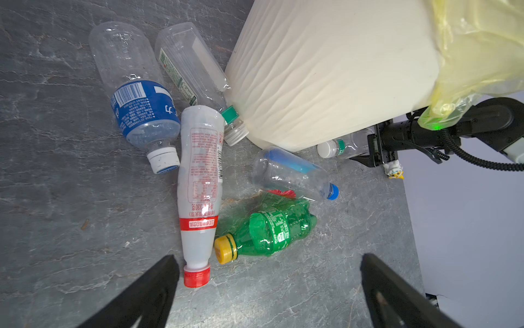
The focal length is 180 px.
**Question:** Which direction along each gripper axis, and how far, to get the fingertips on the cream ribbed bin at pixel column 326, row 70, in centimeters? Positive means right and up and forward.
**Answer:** [6.0, 8.1, 13.0]

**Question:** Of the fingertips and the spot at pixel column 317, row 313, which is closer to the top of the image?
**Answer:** the fingertips

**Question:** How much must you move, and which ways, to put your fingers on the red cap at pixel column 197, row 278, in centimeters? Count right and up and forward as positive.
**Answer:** [-7.9, -12.5, 7.6]

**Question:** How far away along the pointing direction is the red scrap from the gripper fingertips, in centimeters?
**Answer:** 18.4

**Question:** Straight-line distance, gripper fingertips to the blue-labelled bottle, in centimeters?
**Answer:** 19.1

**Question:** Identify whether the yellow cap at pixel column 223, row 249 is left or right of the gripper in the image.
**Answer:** left

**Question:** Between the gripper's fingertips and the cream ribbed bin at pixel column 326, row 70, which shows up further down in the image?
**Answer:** the gripper's fingertips

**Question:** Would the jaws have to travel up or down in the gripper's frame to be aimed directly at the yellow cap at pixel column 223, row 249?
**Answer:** down

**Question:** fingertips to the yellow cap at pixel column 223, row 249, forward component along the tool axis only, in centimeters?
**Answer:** 9.6

